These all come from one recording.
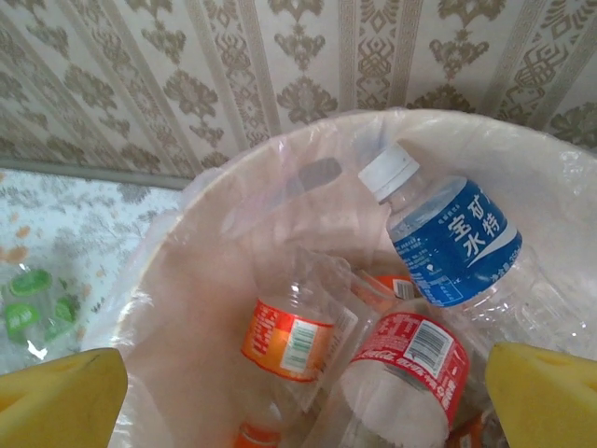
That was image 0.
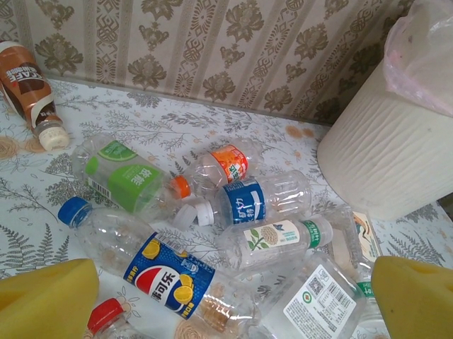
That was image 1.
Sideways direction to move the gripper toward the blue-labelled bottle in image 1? left
